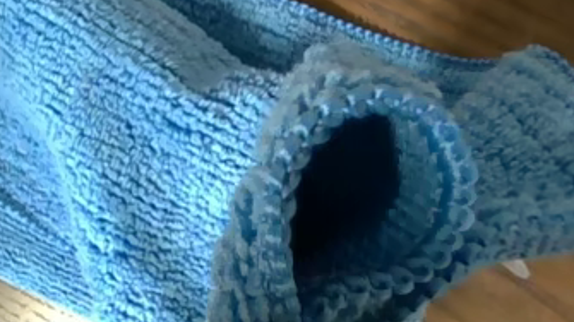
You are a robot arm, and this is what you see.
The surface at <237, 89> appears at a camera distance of 14.3 cm.
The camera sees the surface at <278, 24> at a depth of 16.0 cm.
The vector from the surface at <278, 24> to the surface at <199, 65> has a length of 2.8 cm.
